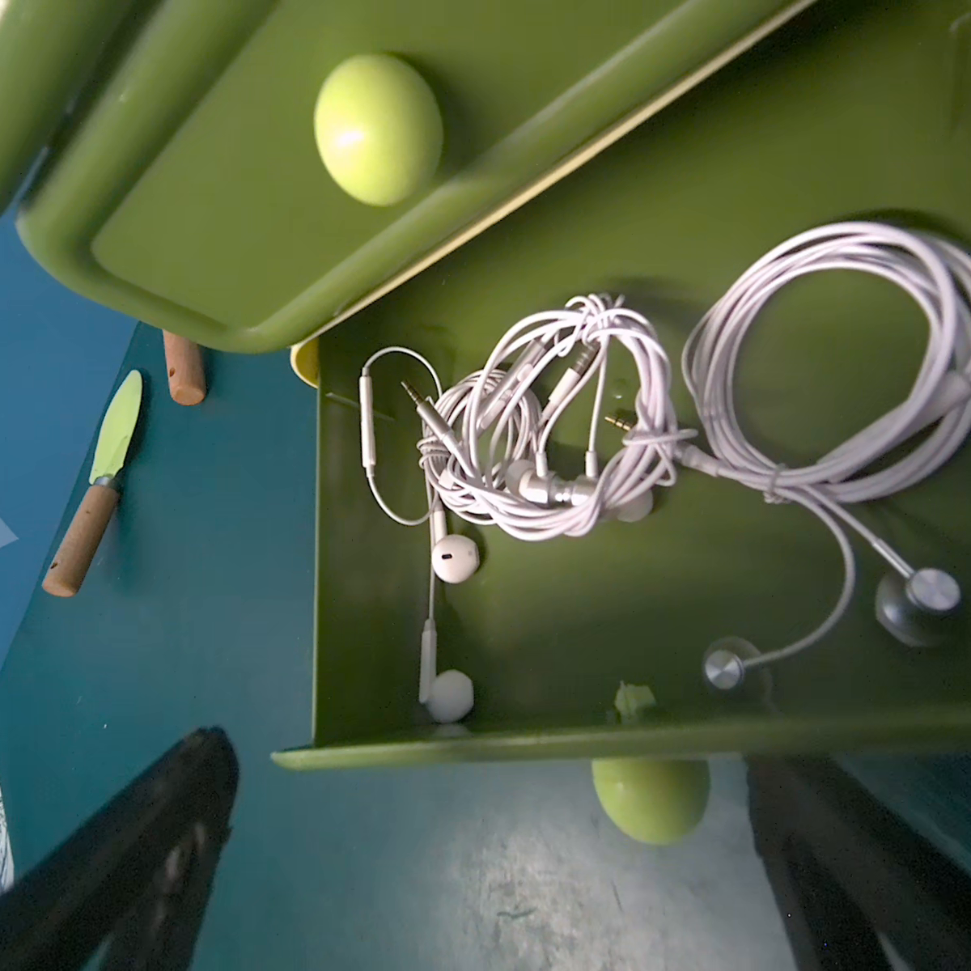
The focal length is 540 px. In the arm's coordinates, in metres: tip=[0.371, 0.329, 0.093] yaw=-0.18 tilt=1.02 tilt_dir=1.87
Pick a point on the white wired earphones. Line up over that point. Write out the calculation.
White wired earphones: pixel (545, 436)
Spot straight below the gripper: (645, 749)
Offset right in the picture ≈ -0.016 m
Offset up in the picture ≈ 0.087 m
Picture right, in the arm's axes = (cos(yaw), sin(yaw)) = (cos(-0.18), sin(-0.18)) = (0.984, -0.179)
Picture up, in the arm's axes = (-sin(yaw), cos(yaw)) = (0.179, 0.984)
Move = offset right × picture right + offset up × picture up = -0.016 × (0.984, -0.179) + 0.087 × (0.179, 0.984) = (0.000, 0.088) m
New position = tip + move = (0.371, 0.329) + (0.000, 0.088) = (0.371, 0.417) m
Distance to move = √(0.000² + 0.088²) = 0.088 m
Already lined up (within 0.02 m)? 0.088 ≥ 0.02, so no
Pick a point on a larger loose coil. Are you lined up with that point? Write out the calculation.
Larger loose coil: pixel (849, 362)
Spot straight below the gripper: (645, 749)
Offset right in the picture ≈ 0.068 m
Offset up in the picture ≈ 0.079 m
Picture right, in the arm's axes = (cos(yaw), sin(yaw)) = (cos(-0.18), sin(-0.18)) = (0.984, -0.179)
Picture up, in the arm's axes = (-sin(yaw), cos(yaw)) = (0.179, 0.984)
Move = offset right × picture right + offset up × picture up = 0.068 × (0.984, -0.179) + 0.079 × (0.179, 0.984) = (0.081, 0.066) m
New position = tip + move = (0.371, 0.329) + (0.081, 0.066) = (0.452, 0.395) m
Distance to move = √(0.081² + 0.066²) = 0.104 m
Lined up (within 0.02 m)? 0.104 ≥ 0.02, so no
